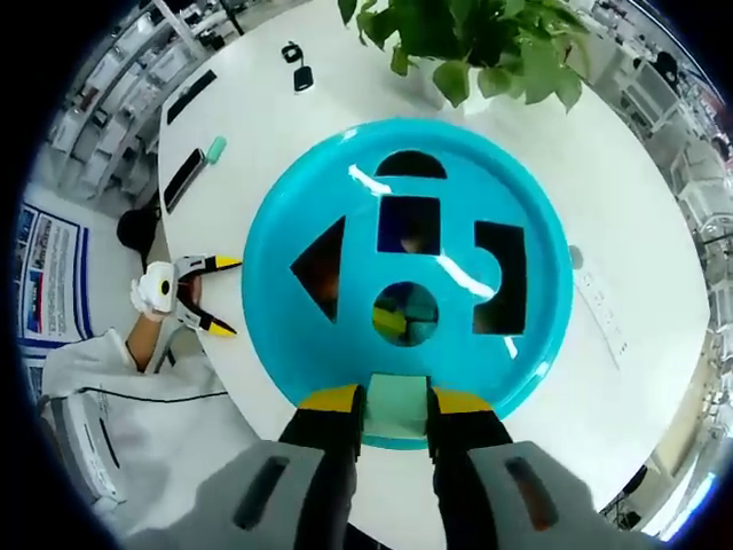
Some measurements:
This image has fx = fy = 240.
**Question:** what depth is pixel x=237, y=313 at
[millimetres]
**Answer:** 338 mm

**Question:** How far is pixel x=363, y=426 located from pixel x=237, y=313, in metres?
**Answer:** 0.339 m

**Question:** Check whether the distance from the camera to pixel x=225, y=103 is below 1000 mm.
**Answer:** Yep

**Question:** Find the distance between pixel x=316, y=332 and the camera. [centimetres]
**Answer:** 12.8 cm

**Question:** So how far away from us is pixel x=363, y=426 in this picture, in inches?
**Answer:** 3.6 in

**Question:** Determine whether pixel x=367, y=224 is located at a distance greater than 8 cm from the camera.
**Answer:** Yep

